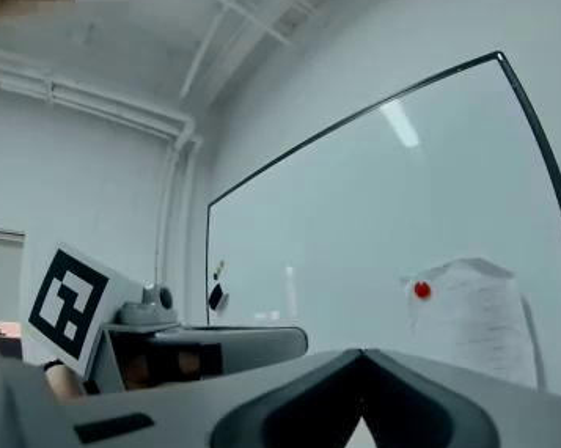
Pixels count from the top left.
When you look at this photo, can you tell me which of the two, the surface at x=260, y=62 or the paper at x=476, y=310, is positioned farther away from the camera that took it? the surface at x=260, y=62
When you look at this photo, can you tell me which of the two, the surface at x=275, y=341 or the surface at x=384, y=183, is positioned farther away from the camera that took it? the surface at x=384, y=183
When you look at this photo, can you tell me which of the two, the surface at x=253, y=220 or the surface at x=197, y=348, is positioned farther away from the camera that took it? the surface at x=253, y=220
When you look at this photo, can you tell me which of the two, the surface at x=447, y=107 or the surface at x=222, y=279, is positioned farther away from the camera that took it? the surface at x=222, y=279
need distance the paper at x=476, y=310 to the surface at x=253, y=220
A rough figure will do. approximately 67 cm
Please give distance of the surface at x=260, y=62 from the surface at x=447, y=107. A rough figure will do. approximately 222 cm
